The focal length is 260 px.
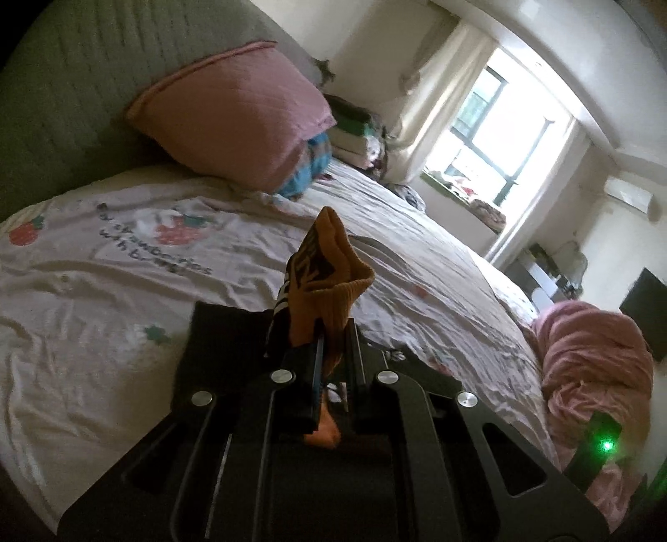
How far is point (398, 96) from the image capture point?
2178mm

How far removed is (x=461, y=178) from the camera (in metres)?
3.002

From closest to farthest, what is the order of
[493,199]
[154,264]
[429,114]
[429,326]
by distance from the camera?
[154,264]
[429,326]
[429,114]
[493,199]

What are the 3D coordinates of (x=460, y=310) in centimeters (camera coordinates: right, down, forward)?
(39.7, 13.9, 72.5)

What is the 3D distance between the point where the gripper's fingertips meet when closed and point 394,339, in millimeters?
387

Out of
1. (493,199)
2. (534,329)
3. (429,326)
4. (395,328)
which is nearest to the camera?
(395,328)

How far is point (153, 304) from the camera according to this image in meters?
0.273

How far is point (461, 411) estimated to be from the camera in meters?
0.061

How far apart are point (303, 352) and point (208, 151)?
0.563 metres

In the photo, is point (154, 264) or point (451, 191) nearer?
point (154, 264)

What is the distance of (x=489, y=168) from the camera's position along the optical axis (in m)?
2.963

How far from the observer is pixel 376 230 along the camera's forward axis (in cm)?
92.5

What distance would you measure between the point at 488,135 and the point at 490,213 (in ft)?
4.130

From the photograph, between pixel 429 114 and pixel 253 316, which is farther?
pixel 429 114

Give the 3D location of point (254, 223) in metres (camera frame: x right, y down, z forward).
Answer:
(-0.170, -0.093, 0.536)

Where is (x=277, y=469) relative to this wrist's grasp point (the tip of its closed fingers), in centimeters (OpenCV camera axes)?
(-5.4, 16.4, 5.9)

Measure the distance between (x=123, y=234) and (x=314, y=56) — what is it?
6.093 feet

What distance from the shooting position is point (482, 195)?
9.226ft

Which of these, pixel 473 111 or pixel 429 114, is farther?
pixel 473 111

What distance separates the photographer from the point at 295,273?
5.36 inches

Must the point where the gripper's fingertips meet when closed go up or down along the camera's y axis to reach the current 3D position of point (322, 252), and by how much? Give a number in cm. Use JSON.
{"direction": "up", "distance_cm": 4.2}

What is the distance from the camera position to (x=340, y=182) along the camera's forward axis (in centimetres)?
119.7

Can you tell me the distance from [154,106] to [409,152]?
7.840 feet

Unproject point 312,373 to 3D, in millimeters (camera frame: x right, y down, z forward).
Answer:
(-7, 36, 82)

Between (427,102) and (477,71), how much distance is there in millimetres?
725

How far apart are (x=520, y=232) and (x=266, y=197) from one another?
2955mm

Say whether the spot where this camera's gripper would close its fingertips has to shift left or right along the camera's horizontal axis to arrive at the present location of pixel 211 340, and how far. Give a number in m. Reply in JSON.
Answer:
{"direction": "left", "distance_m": 0.145}
